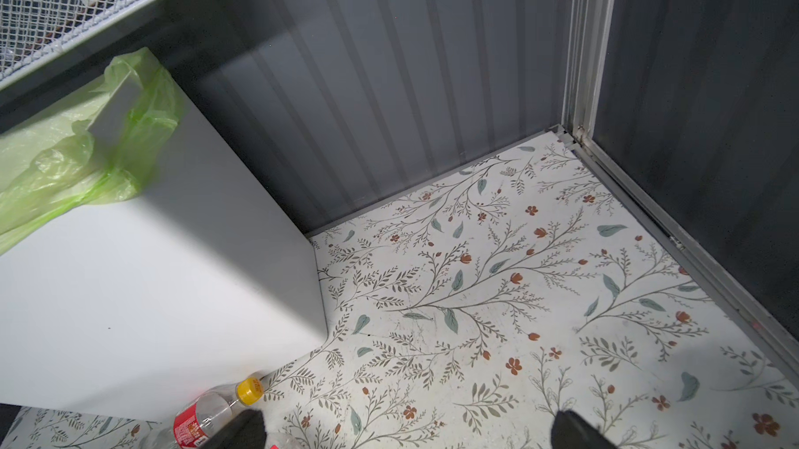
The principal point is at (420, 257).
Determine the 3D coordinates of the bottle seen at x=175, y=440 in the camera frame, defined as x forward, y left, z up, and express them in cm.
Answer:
[35.7, 28.1, -20.8]
